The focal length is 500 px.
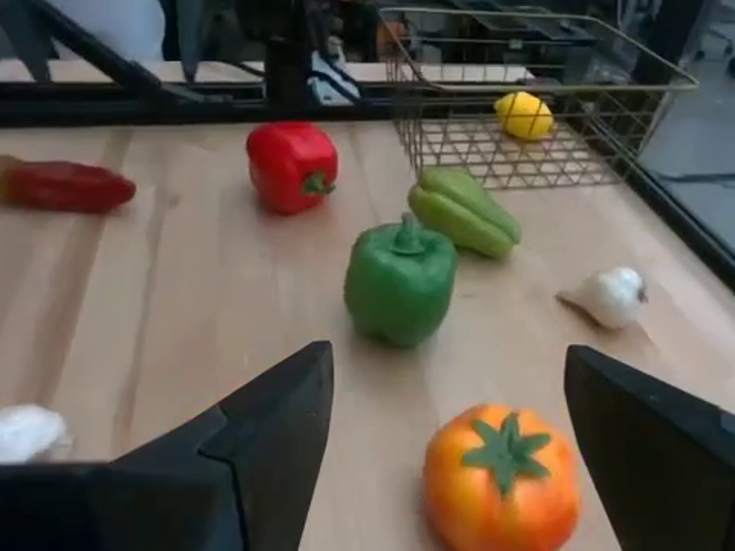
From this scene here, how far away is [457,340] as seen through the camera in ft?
1.21

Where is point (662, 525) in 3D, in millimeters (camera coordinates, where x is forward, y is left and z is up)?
(69, -43, -37)

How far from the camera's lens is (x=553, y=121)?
65.5cm

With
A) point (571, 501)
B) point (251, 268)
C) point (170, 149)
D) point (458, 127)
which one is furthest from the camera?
point (458, 127)

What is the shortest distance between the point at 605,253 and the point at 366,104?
334 mm

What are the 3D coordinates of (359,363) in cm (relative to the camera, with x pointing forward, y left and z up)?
(34.9, 0.5, -6.1)

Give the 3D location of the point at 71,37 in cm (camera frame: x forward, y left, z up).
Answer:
(51.4, 29.2, 23.6)

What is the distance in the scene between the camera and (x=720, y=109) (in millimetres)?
2956

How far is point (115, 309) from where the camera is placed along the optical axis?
0.38 meters

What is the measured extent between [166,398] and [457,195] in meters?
0.26

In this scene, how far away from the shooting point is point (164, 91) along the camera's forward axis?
22.43 inches

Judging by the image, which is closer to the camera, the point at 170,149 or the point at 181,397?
the point at 181,397

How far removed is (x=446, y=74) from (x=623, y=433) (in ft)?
2.43

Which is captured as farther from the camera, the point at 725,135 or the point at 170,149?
the point at 725,135

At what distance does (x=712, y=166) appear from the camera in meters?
2.39

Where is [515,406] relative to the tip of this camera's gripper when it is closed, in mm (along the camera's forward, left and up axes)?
(220, -81, -69)

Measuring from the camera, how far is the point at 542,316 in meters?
0.39

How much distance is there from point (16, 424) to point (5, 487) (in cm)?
27.8

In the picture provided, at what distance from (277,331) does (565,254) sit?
0.883ft

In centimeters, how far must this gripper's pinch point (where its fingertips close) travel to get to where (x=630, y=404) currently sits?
3.9

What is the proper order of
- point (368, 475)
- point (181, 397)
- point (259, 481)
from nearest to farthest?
1. point (259, 481)
2. point (368, 475)
3. point (181, 397)

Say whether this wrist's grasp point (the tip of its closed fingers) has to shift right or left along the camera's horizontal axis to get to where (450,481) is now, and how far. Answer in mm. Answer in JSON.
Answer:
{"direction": "right", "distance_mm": 21}

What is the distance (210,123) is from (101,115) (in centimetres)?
11.2

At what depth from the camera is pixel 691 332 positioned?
1.255 ft

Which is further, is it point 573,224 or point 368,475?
point 573,224

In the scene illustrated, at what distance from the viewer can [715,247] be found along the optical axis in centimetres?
44.2

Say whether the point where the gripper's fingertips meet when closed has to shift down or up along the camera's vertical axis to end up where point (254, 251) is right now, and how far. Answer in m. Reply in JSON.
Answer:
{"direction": "up", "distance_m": 0.039}
